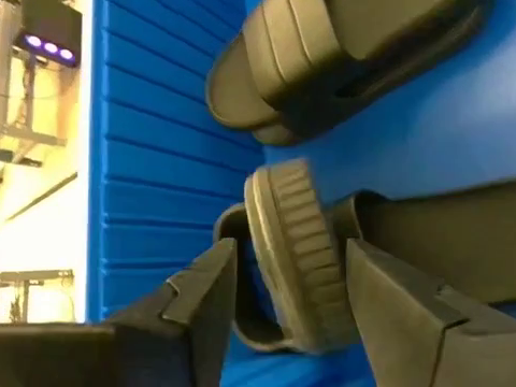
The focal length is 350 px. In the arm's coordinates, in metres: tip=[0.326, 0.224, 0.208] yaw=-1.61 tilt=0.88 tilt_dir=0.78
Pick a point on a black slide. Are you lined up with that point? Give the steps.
Black slide: at (320, 54)
Where the gripper would land if lowered vertically: (334, 258)
Offset right in the picture ≈ -0.050 m
Offset up in the picture ≈ 0.142 m
Picture right, in the arm's axes = (cos(yaw), sin(yaw)) = (cos(-1.61), sin(-1.61)) = (-0.039, -0.999)
Picture up, in the arm's axes = (-sin(yaw), cos(yaw)) = (0.999, -0.039)
Move = offset right × picture right + offset up × picture up = -0.050 × (-0.039, -0.999) + 0.142 × (0.999, -0.039) = (0.144, 0.044) m
Goal = tip + move = (0.326, 0.224) + (0.144, 0.044) = (0.470, 0.268) m
Length of the move = √(0.144² + 0.044²) = 0.151 m
Lined up (within 0.02 m)? 0.151 ≥ 0.02, so no
